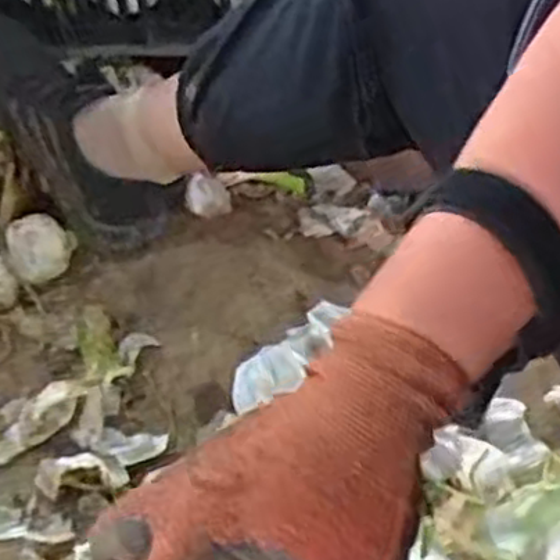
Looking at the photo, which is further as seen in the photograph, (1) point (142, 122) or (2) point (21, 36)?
(2) point (21, 36)

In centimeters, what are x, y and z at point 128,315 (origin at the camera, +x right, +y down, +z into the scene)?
(-12.5, 3.0, 77.8)

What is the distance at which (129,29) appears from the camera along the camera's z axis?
0.85m

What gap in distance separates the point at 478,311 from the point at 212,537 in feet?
0.37

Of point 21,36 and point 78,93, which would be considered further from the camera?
point 21,36

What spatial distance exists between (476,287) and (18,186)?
578 mm

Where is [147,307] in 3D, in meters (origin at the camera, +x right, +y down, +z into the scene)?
(-0.110, 0.023, 0.782)

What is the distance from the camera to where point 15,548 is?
0.63 metres

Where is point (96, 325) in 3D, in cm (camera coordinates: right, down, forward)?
(-14.0, 3.5, 72.3)

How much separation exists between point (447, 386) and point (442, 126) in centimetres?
32.0

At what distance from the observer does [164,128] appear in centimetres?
70.3

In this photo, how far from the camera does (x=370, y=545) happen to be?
0.28 m

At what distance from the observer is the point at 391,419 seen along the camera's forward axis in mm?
286

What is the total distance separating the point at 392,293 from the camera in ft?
1.01

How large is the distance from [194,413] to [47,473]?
4.36 inches

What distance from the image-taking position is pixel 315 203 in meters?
0.85

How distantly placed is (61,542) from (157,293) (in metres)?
0.23

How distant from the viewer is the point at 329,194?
0.84 metres

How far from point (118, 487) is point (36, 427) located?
8.3 centimetres

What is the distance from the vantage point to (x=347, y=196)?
2.747ft
